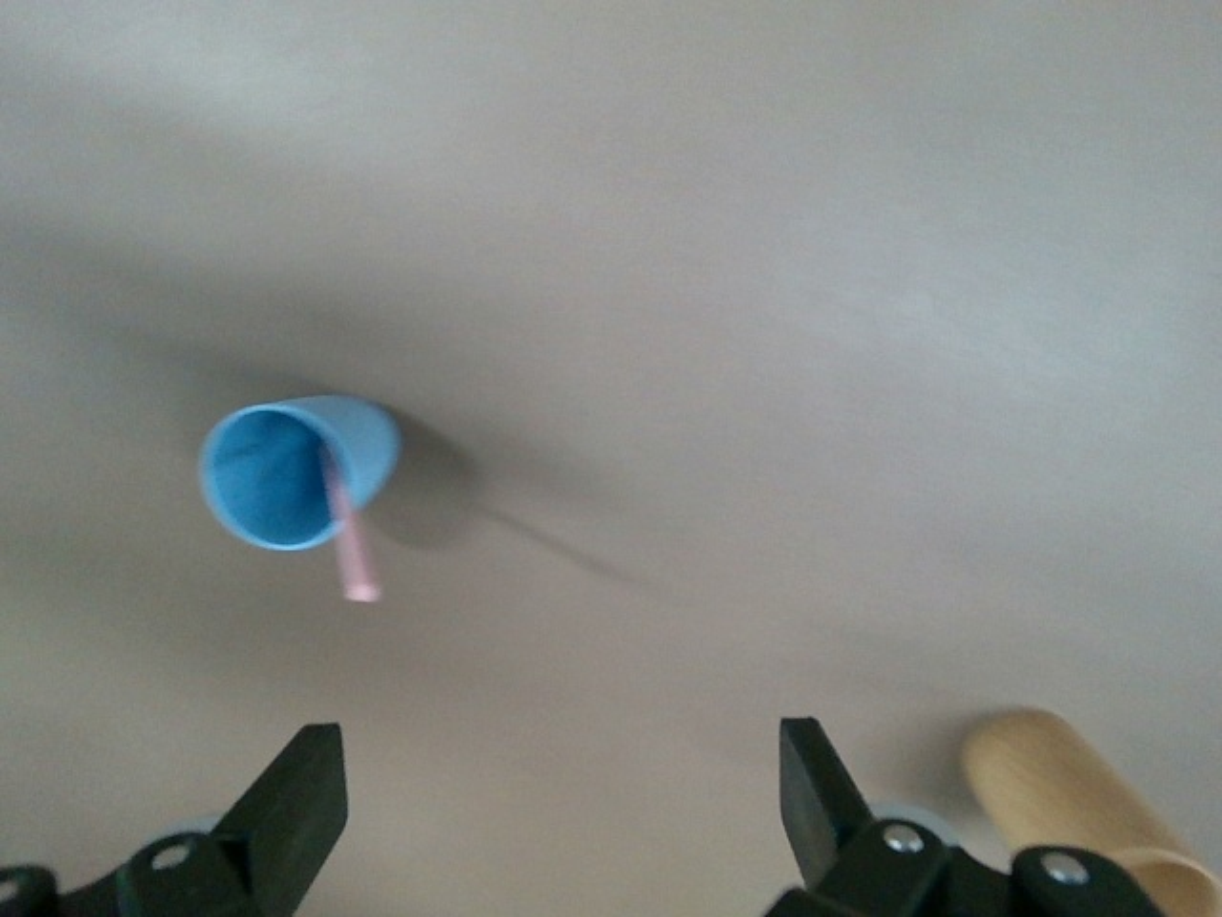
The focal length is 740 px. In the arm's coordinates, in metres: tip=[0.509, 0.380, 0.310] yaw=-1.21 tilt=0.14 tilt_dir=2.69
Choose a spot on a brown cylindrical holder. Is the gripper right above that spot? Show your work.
Brown cylindrical holder: pixel (1045, 788)
Spot straight below the gripper: (641, 455)
Error right in the image ≈ 0.236 m
Error up in the image ≈ -0.184 m
Image right, in the arm's axes = (cos(yaw), sin(yaw)) = (cos(-1.21), sin(-1.21)) = (0.353, -0.936)
Image up, in the arm's axes = (-sin(yaw), cos(yaw)) = (0.936, 0.353)
Move = error right × image right + error up × image up = 0.236 × (0.353, -0.936) + (-0.184) × (0.936, 0.353) = (-0.089, -0.286) m
New position = tip + move = (0.509, 0.380) + (-0.089, -0.286) = (0.420, 0.094) m
Distance to move = √((-0.089)² + (-0.286)²) = 0.300 m
Lined up (within 0.02 m)? 0.300 ≥ 0.02, so no
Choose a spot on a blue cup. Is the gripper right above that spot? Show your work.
Blue cup: pixel (260, 463)
Spot straight below the gripper: (641, 455)
Error right in the image ≈ -0.212 m
Error up in the image ≈ 0.008 m
Image right, in the arm's axes = (cos(yaw), sin(yaw)) = (cos(-1.21), sin(-1.21)) = (0.353, -0.936)
Image up, in the arm's axes = (-sin(yaw), cos(yaw)) = (0.936, 0.353)
Move = error right × image right + error up × image up = -0.212 × (0.353, -0.936) + 0.008 × (0.936, 0.353) = (-0.067, 0.201) m
New position = tip + move = (0.509, 0.380) + (-0.067, 0.201) = (0.442, 0.581) m
Distance to move = √((-0.067)² + 0.201²) = 0.212 m
Lined up (within 0.02 m)? 0.212 ≥ 0.02, so no
